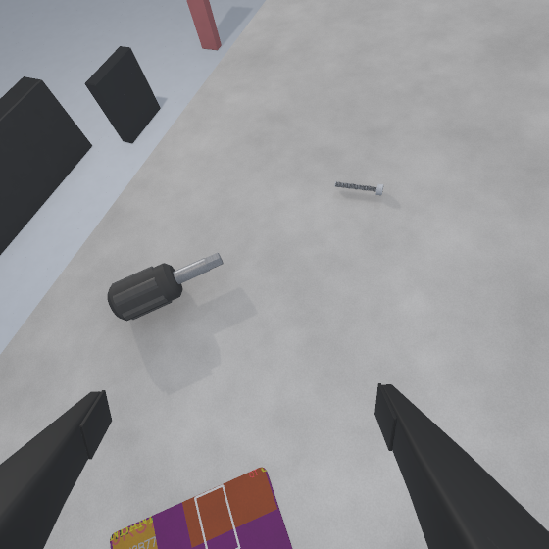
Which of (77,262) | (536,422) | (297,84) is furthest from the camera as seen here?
(297,84)

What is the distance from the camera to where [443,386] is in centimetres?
19.2

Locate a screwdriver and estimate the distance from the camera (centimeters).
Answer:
(154, 287), 22.1 centimeters

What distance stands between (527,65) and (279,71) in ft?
0.683

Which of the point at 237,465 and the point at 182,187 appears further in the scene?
the point at 182,187

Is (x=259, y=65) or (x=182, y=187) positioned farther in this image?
(x=259, y=65)

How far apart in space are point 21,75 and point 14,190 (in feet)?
3.922

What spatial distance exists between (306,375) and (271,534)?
77 millimetres

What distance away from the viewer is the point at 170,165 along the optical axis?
304 mm

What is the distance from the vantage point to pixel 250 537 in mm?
173

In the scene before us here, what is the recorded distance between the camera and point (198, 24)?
1.887m

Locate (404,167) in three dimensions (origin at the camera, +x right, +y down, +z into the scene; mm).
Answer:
(95, -79, 265)

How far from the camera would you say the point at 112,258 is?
10.53 inches

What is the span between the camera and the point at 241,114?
321 mm

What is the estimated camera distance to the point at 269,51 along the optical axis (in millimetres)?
359

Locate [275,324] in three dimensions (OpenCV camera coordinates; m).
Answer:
(0.001, 0.031, 0.223)

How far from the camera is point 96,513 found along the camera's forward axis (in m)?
0.189

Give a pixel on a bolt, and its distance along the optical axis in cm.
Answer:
(362, 187), 25.6 cm

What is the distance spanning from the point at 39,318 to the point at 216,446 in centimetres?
15.8
